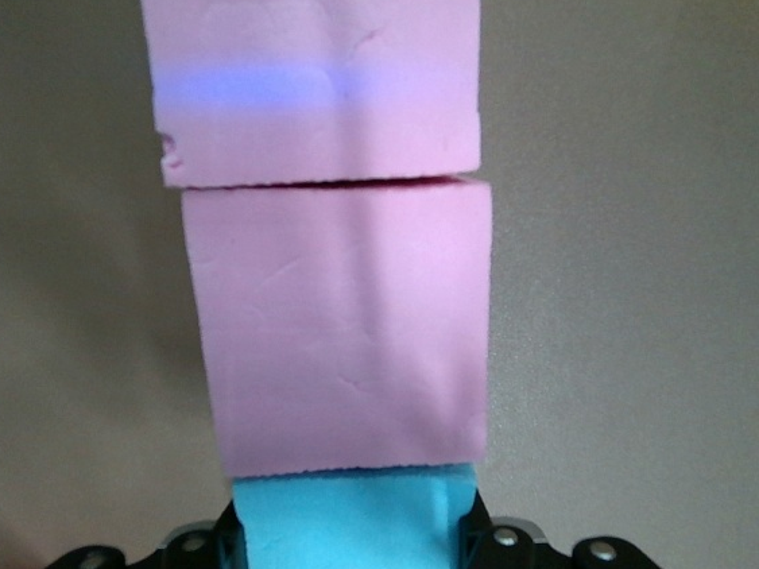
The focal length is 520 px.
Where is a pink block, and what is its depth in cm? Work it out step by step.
Location: (343, 295)
Edges: (201, 334), (487, 320)
Span in pixels = √((487 − 201)² + (334 − 320)²) = 286 px
Real span ≈ 5.7 cm
Distance from the camera = focal length × real span / span in pixels = 520 × 5.7 / 286 = 10.4 cm
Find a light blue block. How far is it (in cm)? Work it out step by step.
Location: (345, 544)
Edges: (248, 551), (455, 541)
Span in pixels = √((455 − 248)² + (551 − 541)²) = 207 px
Real span ≈ 4.7 cm
Distance from the camera = focal length × real span / span in pixels = 520 × 4.7 / 207 = 11.8 cm
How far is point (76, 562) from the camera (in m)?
0.103
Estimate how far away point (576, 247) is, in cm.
16.9
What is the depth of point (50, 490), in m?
0.178
